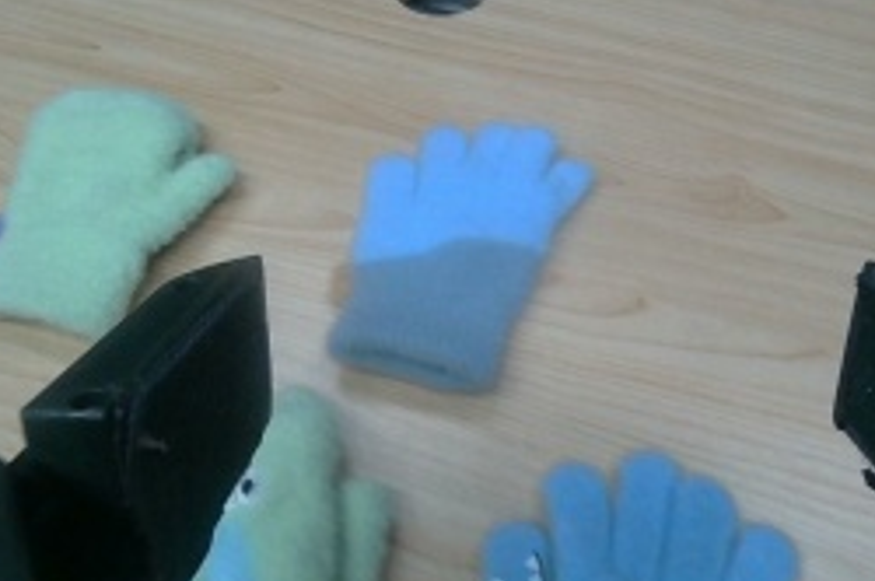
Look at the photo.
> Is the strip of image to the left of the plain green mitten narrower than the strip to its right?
Yes.
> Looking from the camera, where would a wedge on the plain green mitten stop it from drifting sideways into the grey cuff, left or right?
Right.
